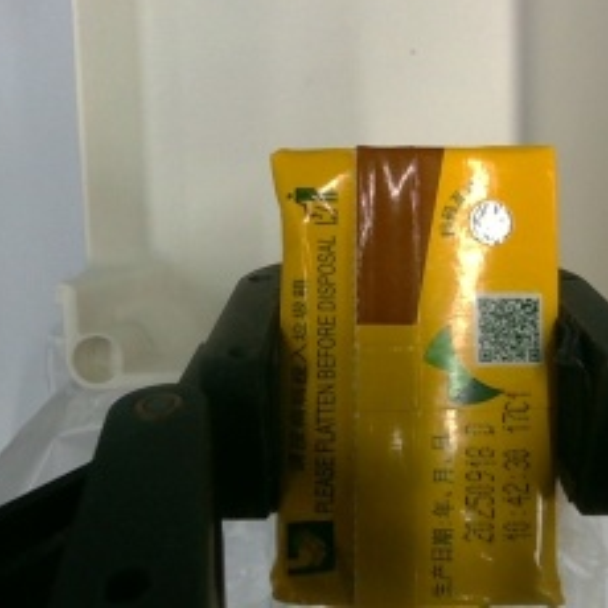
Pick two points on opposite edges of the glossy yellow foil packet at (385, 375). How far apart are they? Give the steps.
True span ≈ 3.9 cm
Edges: (284, 375), (551, 375)
Apparent span = 551 - 284 = 267 px
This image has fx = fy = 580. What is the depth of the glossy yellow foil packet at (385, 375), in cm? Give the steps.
Distance = focal length × true span / apparent span = 580 × 3.9 / 267 = 8.5 cm
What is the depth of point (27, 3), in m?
0.259
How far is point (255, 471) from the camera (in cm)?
7.6
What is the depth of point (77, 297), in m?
0.187
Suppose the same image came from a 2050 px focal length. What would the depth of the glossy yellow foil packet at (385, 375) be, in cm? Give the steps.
Distance = focal length × true span / apparent span = 2050 × 3.9 / 267 = 29.9 cm
